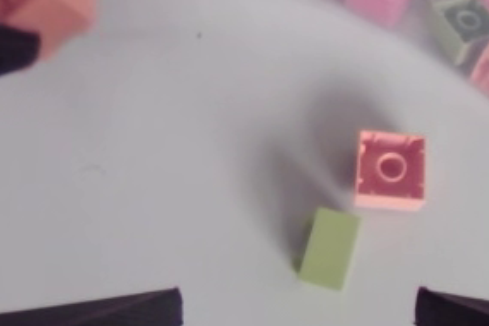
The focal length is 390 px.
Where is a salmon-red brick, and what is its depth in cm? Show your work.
Position in the image: (388, 167)
Opposite edges: (388, 209), (393, 133)
Span in pixels = sqrt((393 - 388)**2 + (209 - 133)**2) = 76 px
True span ~ 3.5 cm
Depth = focal length * true span / span in pixels = 390 * 3.5 / 76 = 18.0 cm
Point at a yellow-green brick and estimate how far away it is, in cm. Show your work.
Position in the image: (328, 246)
Opposite edges: (317, 286), (338, 211)
Span in pixels = sqrt((338 - 317)**2 + (286 - 211)**2) = 78 px
True span ~ 3.1 cm
Depth = focal length * true span / span in pixels = 390 * 3.1 / 78 = 15.5 cm
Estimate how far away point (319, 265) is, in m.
0.152
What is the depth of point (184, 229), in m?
0.194
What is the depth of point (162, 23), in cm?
23.1
